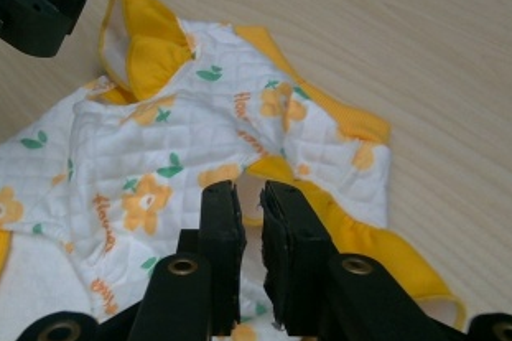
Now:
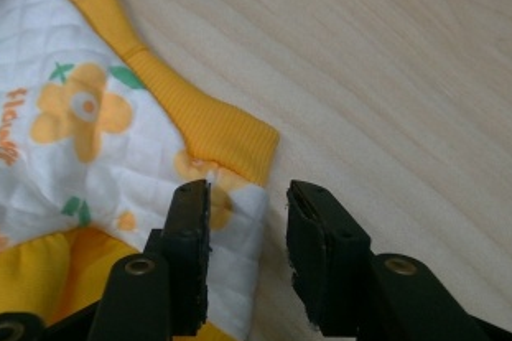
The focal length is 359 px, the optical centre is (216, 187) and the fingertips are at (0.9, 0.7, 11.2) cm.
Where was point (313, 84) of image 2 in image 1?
[405, 104]
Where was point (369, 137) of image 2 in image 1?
[446, 133]
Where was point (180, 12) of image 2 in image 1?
[316, 66]
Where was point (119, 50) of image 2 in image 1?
[294, 79]
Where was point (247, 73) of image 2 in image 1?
[362, 98]
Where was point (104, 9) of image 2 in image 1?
[279, 59]
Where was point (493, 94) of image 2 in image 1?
out of view
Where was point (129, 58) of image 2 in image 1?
[300, 84]
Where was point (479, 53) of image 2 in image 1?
[511, 87]
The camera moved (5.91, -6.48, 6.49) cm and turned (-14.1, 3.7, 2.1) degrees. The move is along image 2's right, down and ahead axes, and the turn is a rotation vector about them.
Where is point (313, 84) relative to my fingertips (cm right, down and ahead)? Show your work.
In image 1: (405, 104)
Lens distortion: small
Corrected for the turn = (405, 104) rotated by (14.1, -3.7, -2.1) degrees = (387, 1)
Disparity in y = 1 - 84 = -83 px
Pixels from centre = 1 - 187 = -186 px
Depth = (focal length * move down - pixels from centre * move ahead) / disparity = (359 * (-6.48) - (-186) * 6.49) / (-83) = (-2326.32 - (-1207.14)) / (-83) = -1119.18 / (-83) = 13.5 cm
Right of the camera = (x - centre x) * depth / focal length = (313 - 216) * 13.5 / 359 = 3.6 cm
Down from the camera = (y - centre y) * depth / focal length = (84 - 187) * 13.5 / 359 = -3.9 cm
Offset = (right, down, depth) - fingertips = (3.6, -3.9, 13.5) - (0.9, 0.7, 11.2) = (2.7, -4.6, 2.3) cm
Would closing now pinch that exact spot? no
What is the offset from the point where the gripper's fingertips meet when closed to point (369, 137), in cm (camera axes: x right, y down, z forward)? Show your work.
In image 1: (446, 133)
Lens distortion: small
Corrected for the turn = (446, 133) rotated by (14.1, -3.7, -2.1) degrees = (426, 33)
Disparity in y = 33 - 137 = -104 px
Pixels from centre = 33 - 187 = -154 px
Depth = (focal length * move down - pixels from centre * move ahead) / disparity = (359 * (-6.48) - (-154) * 6.49) / (-104) = (-2326.32 - (-999.46)) / (-104) = -1326.86 / (-104) = 12.8 cm
Right of the camera = (x - centre x) * depth / focal length = (369 - 216) * 12.8 / 359 = 5.5 cm
Down from the camera = (y - centre y) * depth / focal length = (137 - 187) * 12.8 / 359 = -1.8 cm
Offset = (right, down, depth) - fingertips = (5.5, -1.8, 12.8) - (0.9, 0.7, 11.2) = (4.6, -2.5, 1.6) cm
Would closing now pinch that exact spot? no
